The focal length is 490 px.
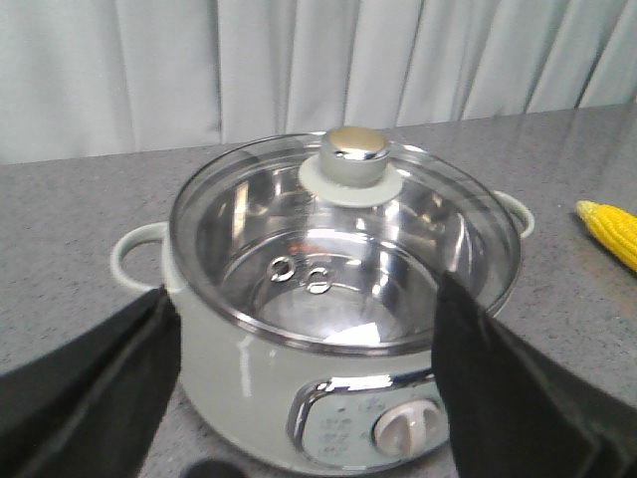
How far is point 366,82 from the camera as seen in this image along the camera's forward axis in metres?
0.72

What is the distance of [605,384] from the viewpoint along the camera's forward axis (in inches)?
15.95

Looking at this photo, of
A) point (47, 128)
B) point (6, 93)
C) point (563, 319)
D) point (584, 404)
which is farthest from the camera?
point (47, 128)

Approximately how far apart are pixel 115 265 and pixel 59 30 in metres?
0.38

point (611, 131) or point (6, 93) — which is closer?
point (6, 93)

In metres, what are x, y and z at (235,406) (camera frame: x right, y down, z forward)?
(-0.049, 0.112, 0.289)

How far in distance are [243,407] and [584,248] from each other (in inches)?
17.63

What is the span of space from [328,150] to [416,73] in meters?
0.50

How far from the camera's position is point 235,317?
257 millimetres

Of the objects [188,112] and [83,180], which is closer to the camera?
[83,180]

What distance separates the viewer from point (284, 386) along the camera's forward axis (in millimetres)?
262

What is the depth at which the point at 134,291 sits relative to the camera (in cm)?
29.0

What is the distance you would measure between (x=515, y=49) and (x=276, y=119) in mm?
403

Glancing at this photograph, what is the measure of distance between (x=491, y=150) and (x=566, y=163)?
108 millimetres

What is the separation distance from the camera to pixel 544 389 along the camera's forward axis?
0.243ft

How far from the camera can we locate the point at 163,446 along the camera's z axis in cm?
33.5

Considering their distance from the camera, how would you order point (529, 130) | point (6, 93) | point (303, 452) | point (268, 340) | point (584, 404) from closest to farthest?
point (584, 404), point (268, 340), point (303, 452), point (6, 93), point (529, 130)

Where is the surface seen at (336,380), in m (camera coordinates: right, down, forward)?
(0.009, 0.084, 0.251)

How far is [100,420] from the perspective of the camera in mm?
75

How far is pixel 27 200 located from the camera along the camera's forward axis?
0.55 metres

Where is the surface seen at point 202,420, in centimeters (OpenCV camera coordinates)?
(-8.4, 14.6, 35.3)

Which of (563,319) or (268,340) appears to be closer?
(268,340)

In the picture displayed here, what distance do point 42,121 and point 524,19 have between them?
2.279 feet
